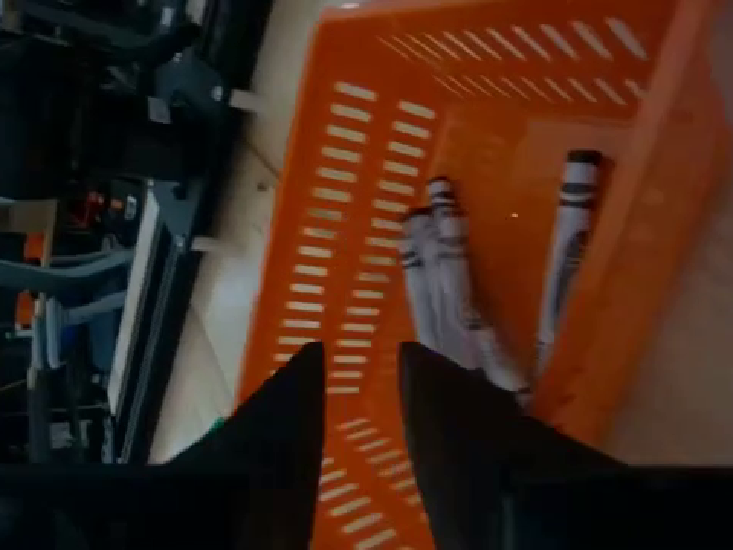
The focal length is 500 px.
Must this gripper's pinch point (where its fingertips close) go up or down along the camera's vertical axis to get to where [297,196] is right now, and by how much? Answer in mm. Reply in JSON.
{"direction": "up", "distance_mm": 47}

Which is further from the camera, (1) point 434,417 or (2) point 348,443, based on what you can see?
(2) point 348,443

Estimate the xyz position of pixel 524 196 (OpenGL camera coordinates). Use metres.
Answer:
(0.048, 0.024, -0.155)

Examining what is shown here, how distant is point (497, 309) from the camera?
160 mm

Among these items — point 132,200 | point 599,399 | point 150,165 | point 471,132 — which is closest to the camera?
point 599,399

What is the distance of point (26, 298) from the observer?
2.24m

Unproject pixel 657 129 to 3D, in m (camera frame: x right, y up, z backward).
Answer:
(0.042, 0.021, -0.076)

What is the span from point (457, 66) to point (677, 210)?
7.0cm

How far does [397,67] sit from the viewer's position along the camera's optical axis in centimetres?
15.9

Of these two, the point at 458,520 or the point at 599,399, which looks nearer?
the point at 458,520

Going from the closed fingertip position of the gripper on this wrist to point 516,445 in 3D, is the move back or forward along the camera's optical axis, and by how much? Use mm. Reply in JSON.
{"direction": "back", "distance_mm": 46}

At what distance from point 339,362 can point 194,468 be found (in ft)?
0.53

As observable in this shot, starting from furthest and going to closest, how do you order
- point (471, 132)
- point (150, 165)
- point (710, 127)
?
point (150, 165), point (471, 132), point (710, 127)

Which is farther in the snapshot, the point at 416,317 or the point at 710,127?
the point at 416,317

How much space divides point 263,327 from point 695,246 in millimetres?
129

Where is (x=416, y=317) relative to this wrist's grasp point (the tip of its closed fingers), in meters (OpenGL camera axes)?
(0.016, 0.006, -0.061)

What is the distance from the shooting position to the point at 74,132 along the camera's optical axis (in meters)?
0.28

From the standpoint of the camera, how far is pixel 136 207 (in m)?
2.01

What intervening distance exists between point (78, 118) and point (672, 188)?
29.7 centimetres

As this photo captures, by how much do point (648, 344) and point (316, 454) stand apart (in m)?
0.09

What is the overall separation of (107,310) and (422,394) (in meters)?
1.95

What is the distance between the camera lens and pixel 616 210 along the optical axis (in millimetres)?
79

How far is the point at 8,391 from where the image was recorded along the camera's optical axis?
2822 millimetres

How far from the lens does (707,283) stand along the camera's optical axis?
118 millimetres

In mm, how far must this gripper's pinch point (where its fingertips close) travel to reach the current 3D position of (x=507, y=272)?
68

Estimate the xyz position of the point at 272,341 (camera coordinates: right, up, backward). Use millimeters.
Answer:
(-35, -24, -179)

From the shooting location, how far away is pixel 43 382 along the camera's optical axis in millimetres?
2498
